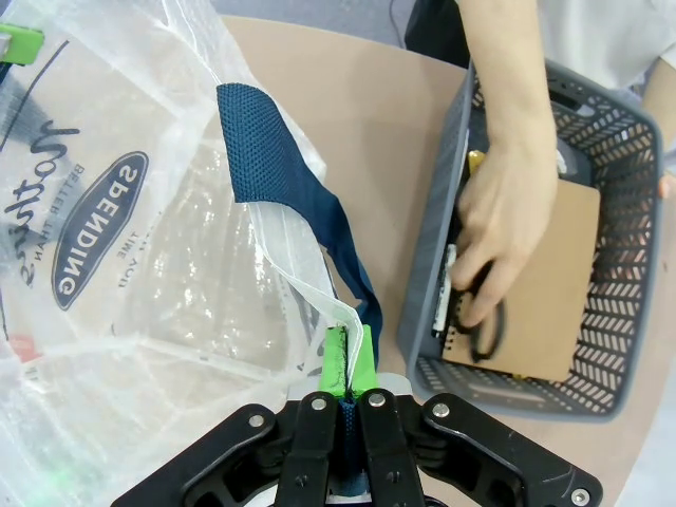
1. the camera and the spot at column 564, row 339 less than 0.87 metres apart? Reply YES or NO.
YES
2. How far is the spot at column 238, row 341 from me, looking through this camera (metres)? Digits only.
0.391
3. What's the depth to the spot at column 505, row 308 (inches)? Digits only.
14.5
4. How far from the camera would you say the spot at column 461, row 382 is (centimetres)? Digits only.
32.8
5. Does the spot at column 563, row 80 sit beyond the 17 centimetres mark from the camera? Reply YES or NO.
YES
